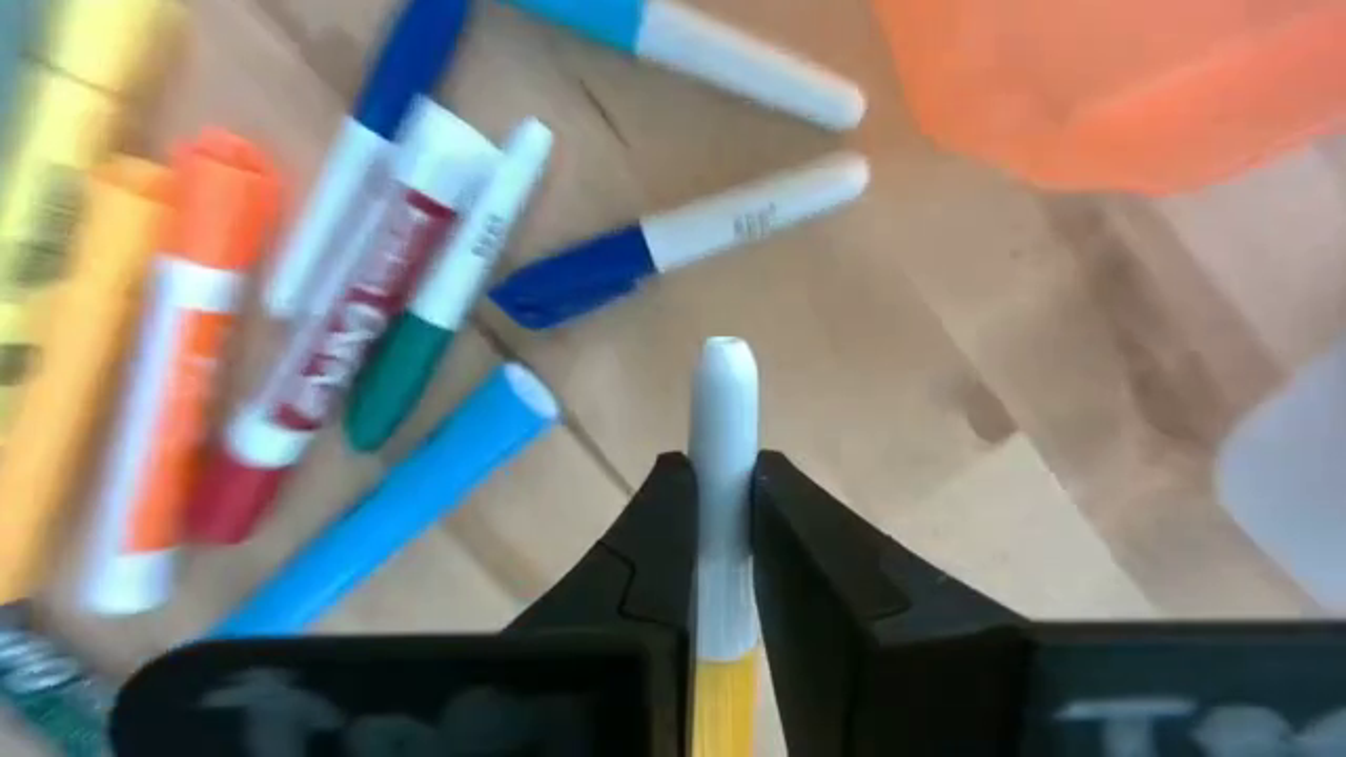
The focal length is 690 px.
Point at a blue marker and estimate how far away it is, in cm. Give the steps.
Location: (577, 280)
Edge pixels: (503, 311), (865, 162)
Size in the image = √((865 - 503)² + (311 - 162)²) = 391 px
Physical size ≈ 8.9 cm
Depth = focal length × physical size / size in the image = 690 × 8.9 / 391 = 15.7 cm
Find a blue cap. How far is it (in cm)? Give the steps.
Location: (417, 45)
Edge pixels: (383, 46), (439, 75)
Size in the image = √((439 - 383)² + (75 - 46)²) = 63 px
Physical size ≈ 1.3 cm
Depth = focal length × physical size / size in the image = 690 × 1.3 / 63 = 14.2 cm
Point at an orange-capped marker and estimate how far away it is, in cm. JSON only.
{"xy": [226, 209], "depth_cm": 14.7}
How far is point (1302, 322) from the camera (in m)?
0.16
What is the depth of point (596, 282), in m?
0.15
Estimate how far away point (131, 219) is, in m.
0.15
